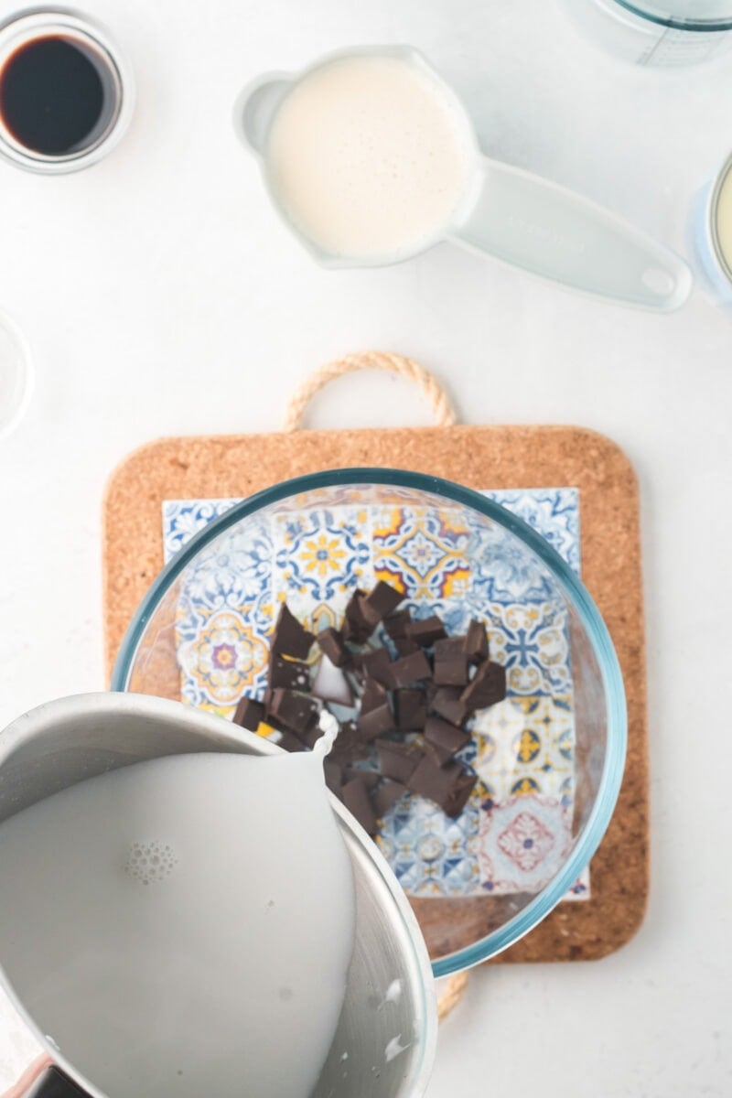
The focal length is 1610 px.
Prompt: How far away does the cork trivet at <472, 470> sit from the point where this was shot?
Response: 23.6 inches

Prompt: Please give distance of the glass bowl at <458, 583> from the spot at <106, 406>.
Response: 5.8 inches

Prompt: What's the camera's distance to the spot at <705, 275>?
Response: 23.5 inches

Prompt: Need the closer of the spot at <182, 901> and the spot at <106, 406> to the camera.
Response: The spot at <182, 901>

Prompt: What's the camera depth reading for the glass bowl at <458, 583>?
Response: 23.3 inches

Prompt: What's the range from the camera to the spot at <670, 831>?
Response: 23.8 inches

